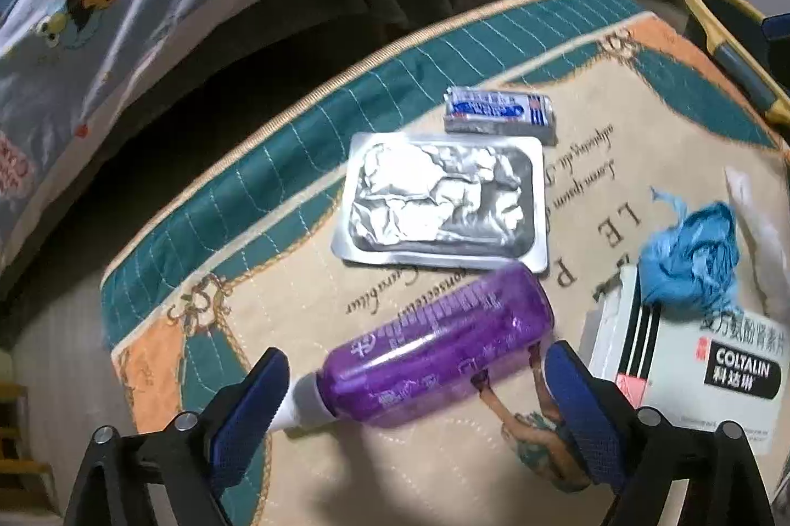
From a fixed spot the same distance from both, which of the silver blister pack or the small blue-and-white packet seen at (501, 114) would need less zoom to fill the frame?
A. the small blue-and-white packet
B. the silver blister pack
B.
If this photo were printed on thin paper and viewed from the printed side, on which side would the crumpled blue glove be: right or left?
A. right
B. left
A.
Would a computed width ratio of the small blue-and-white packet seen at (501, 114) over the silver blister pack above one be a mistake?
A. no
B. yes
B.
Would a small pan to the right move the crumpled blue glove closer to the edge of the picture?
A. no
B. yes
A.
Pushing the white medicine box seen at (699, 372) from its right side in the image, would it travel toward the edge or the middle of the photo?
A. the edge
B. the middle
B.
